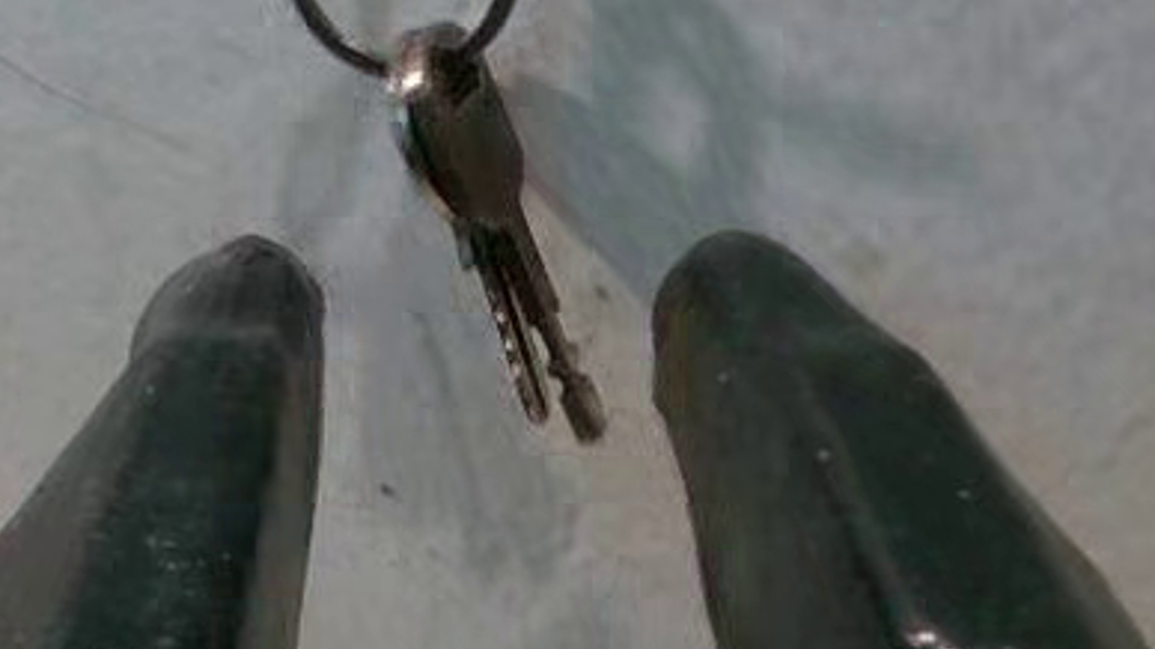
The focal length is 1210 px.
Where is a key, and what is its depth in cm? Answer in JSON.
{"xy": [456, 138], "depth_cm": 13.4}
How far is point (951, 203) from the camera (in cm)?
11.5
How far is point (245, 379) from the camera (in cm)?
7.5
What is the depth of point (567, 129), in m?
0.134
